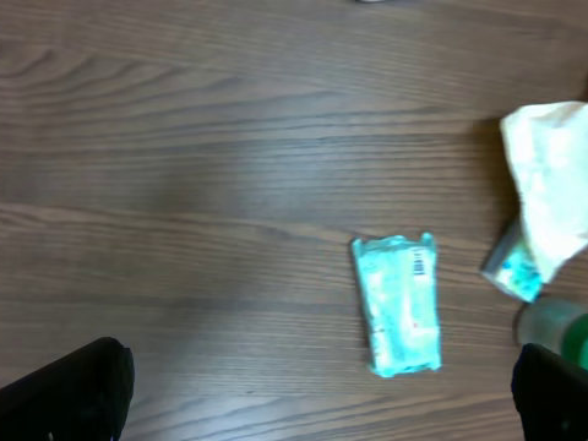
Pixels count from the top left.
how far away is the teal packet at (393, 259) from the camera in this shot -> ~35.5 centimeters
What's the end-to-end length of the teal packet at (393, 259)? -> ~12.2 centimeters
